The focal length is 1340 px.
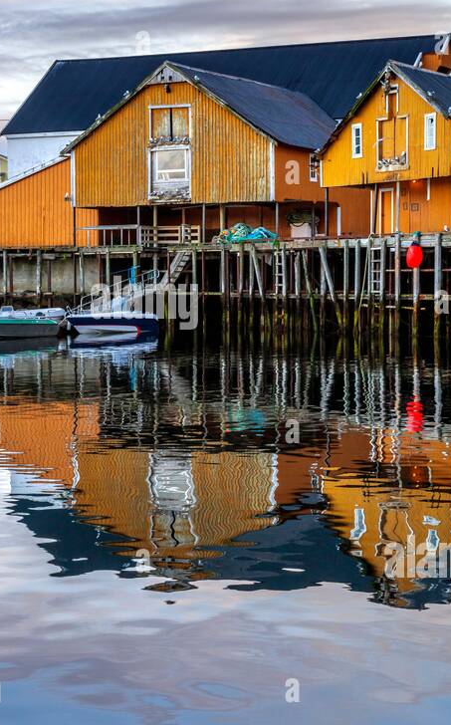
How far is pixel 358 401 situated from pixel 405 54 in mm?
45695

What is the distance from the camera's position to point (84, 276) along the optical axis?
6759cm

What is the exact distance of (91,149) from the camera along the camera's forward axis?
2485 inches

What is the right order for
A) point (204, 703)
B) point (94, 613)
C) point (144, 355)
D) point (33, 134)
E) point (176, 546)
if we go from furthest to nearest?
1. point (33, 134)
2. point (144, 355)
3. point (176, 546)
4. point (94, 613)
5. point (204, 703)

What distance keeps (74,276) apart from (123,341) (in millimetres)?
14366

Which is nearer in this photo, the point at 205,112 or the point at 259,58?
the point at 205,112

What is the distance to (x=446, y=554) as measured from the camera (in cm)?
1399

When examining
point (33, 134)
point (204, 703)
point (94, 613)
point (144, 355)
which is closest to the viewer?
point (204, 703)

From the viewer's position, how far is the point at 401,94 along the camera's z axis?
51.6 m

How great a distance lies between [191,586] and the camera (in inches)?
496

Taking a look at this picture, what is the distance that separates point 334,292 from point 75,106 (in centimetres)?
3063

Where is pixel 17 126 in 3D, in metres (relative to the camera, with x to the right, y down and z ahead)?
(-12.29, -13.93, 78.71)

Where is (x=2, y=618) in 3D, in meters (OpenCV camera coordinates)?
(-1.91, 2.20, 11.46)

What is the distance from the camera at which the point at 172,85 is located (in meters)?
60.6

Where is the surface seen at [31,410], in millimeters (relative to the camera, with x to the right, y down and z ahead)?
(-4370, 1088, 30053)

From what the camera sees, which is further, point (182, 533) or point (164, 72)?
point (164, 72)

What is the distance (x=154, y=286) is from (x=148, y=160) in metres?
7.09

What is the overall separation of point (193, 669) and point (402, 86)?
43.8 m

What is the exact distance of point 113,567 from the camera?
13.5 metres

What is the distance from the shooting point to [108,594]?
12.3 m

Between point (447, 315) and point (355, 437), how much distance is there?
25.3 metres

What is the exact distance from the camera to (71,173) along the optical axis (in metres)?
65.1

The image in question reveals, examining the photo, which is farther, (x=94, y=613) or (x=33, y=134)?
(x=33, y=134)
